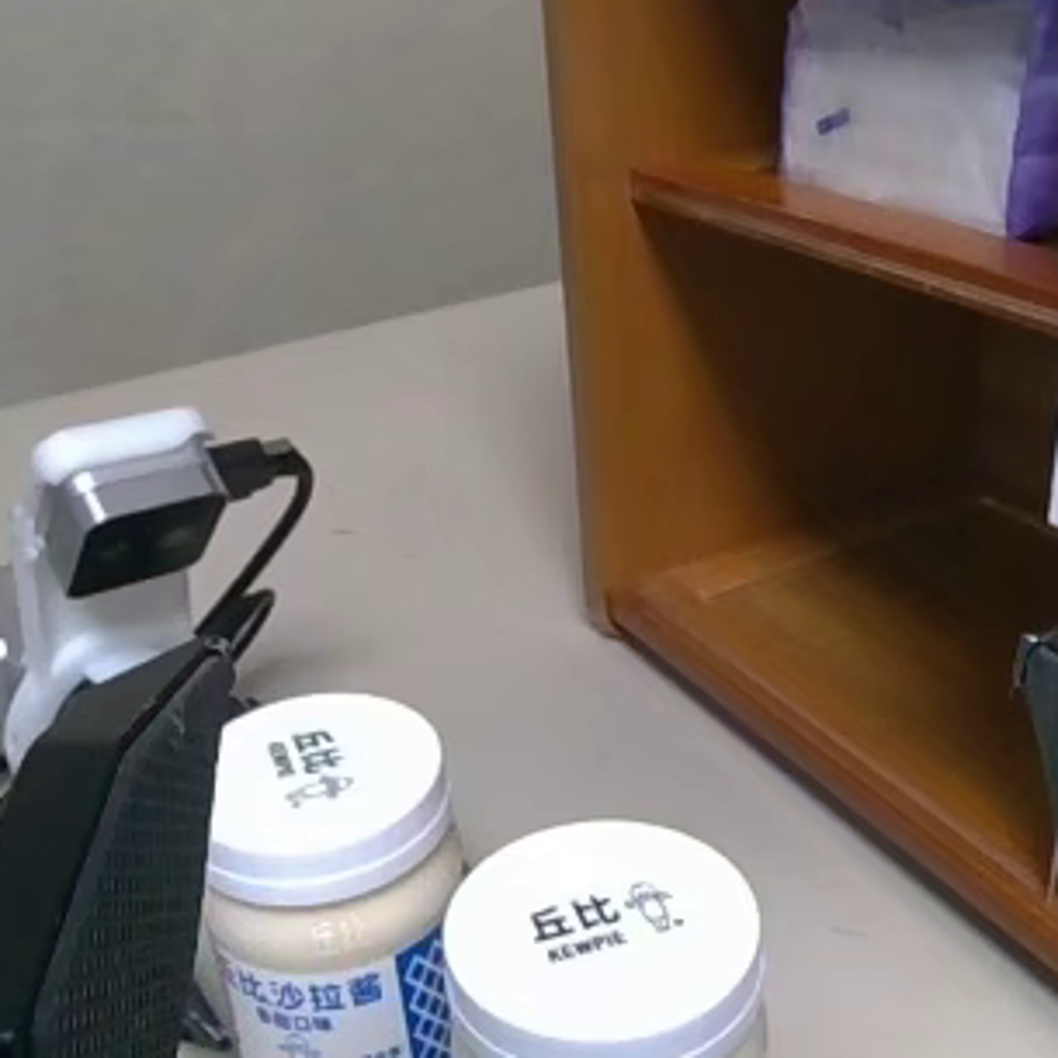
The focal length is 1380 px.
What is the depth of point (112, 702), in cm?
9.5
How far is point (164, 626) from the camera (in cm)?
37.2
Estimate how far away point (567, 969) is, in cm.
22.8
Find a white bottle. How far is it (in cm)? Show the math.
Position in the image: (598, 938)
Opposite edges: (456, 1056), (761, 1056)
Size in pixels = 761 - 456 = 305 px
Actual size ~ 5.2 cm
Distance from the camera = focal length * actual size / size in pixels = 1380 * 5.2 / 305 = 23.5 cm
